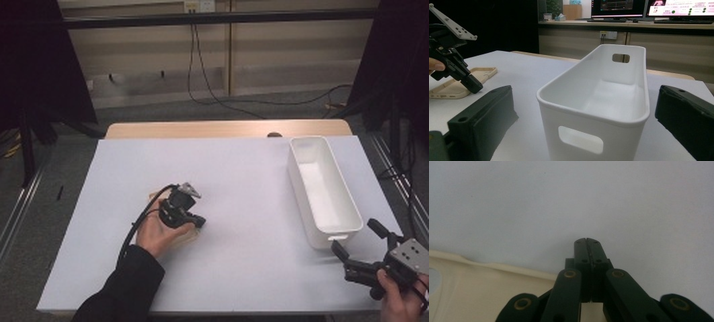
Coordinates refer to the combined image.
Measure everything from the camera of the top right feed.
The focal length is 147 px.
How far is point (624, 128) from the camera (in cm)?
10.3
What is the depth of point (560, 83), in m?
0.18
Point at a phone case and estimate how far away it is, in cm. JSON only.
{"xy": [452, 89], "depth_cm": 34.6}
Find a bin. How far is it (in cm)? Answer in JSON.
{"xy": [604, 101], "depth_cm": 29.8}
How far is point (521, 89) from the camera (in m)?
0.35
